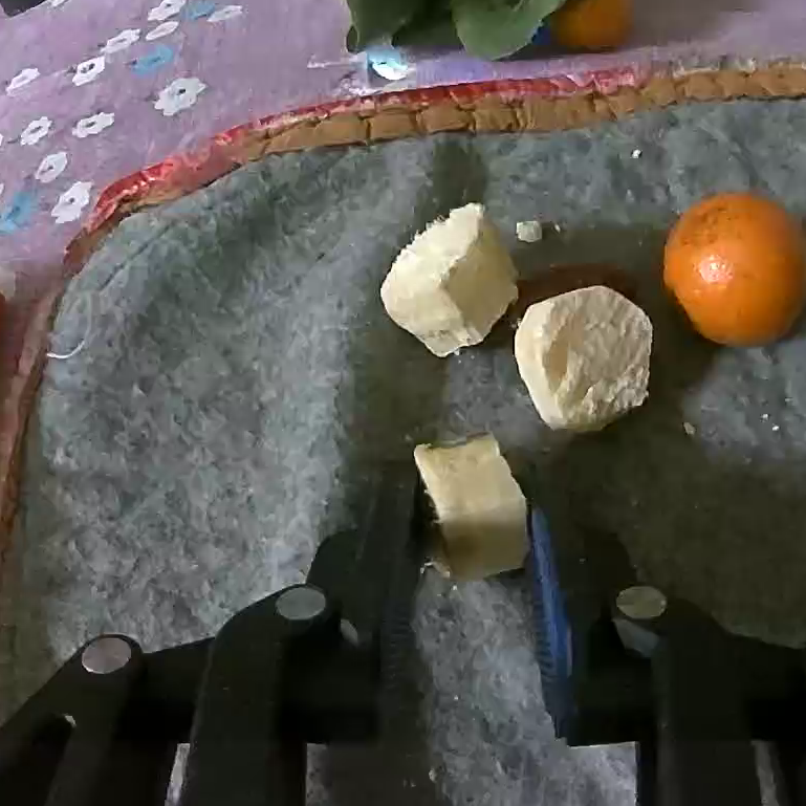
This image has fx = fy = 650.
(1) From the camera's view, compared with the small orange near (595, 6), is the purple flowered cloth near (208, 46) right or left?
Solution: left
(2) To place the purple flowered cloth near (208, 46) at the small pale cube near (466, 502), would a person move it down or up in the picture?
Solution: down
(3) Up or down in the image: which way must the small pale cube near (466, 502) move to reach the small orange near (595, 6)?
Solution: up
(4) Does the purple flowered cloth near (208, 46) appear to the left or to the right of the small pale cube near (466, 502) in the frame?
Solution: left
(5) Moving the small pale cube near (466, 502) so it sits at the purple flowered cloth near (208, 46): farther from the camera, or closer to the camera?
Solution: farther
